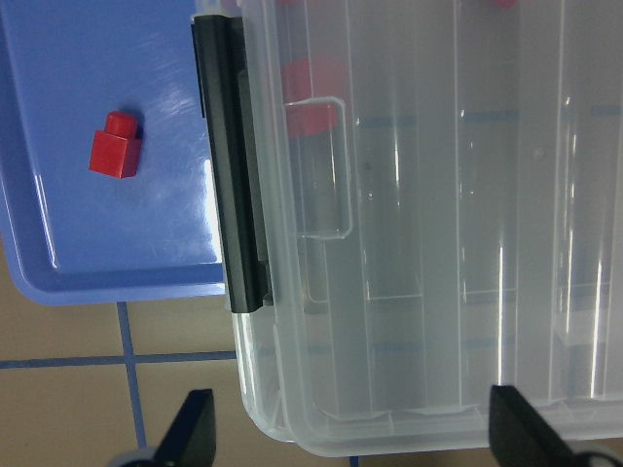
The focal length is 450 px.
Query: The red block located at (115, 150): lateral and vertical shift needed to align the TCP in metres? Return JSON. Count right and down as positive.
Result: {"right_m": -0.195, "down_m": -0.106}
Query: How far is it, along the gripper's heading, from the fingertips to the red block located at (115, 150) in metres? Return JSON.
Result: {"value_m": 0.261}
